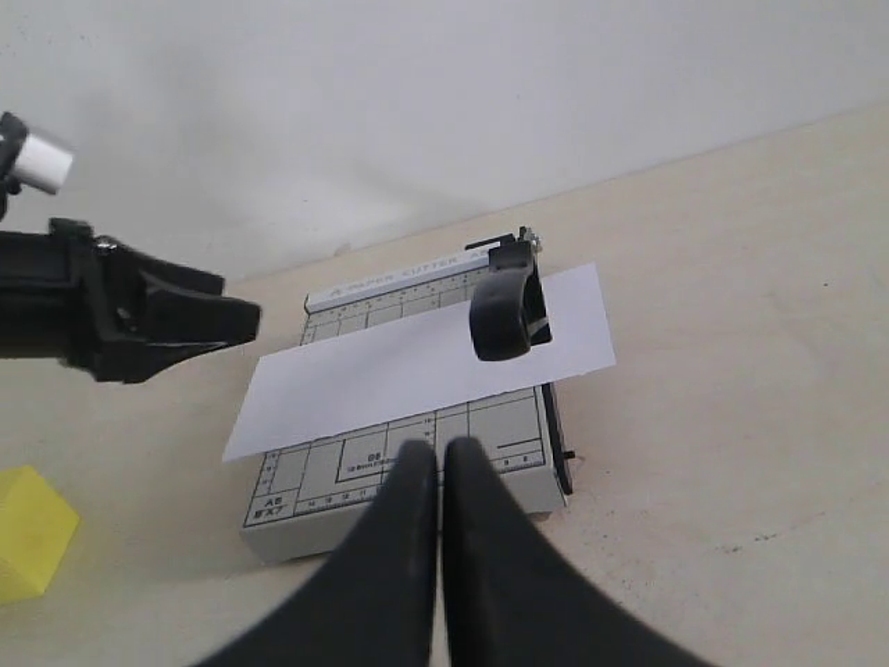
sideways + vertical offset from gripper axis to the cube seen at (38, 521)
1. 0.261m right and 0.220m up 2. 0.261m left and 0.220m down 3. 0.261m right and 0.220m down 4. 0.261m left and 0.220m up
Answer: 2. 0.261m left and 0.220m down
